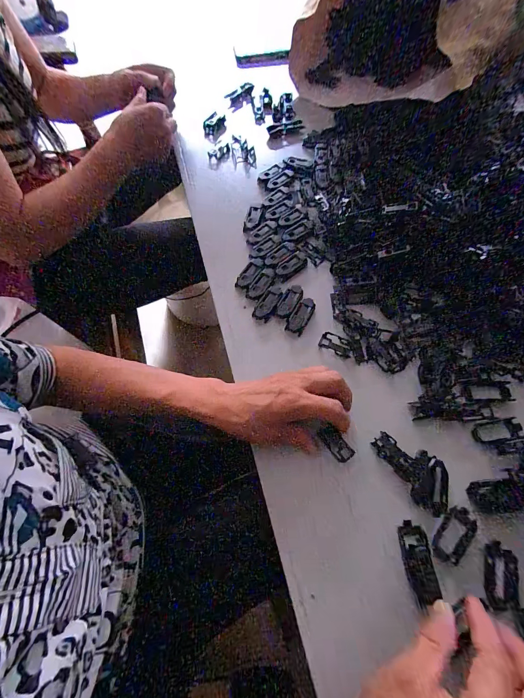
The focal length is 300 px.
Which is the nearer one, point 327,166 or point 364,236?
point 364,236

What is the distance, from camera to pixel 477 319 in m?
0.355

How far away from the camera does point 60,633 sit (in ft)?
0.629

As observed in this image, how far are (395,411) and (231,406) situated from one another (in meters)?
0.180

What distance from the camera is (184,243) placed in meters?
0.601

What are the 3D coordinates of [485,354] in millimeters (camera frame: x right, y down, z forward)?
(260, 6, 348)

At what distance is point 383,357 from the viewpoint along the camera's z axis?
352 millimetres

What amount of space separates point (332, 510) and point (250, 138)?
0.590 m

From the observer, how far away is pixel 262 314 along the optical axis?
1.243 ft

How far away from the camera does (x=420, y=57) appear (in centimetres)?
56.3

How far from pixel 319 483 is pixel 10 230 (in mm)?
544

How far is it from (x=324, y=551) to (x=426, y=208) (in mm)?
406

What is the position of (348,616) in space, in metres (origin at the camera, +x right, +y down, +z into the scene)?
(0.074, 0.231, 0.259)

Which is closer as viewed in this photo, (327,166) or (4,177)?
(4,177)

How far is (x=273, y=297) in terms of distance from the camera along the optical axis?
382 mm

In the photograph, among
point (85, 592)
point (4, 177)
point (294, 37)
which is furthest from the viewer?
point (294, 37)

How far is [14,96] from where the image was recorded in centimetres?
39.7

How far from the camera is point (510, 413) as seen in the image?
32.0 cm

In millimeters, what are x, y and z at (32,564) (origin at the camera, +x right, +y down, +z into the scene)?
(-146, 137, 190)

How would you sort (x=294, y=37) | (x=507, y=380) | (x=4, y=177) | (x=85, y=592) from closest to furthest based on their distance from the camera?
(x=85, y=592), (x=507, y=380), (x=4, y=177), (x=294, y=37)

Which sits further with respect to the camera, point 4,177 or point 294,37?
point 294,37

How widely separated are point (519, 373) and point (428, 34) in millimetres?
620

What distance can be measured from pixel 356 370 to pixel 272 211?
0.266 metres
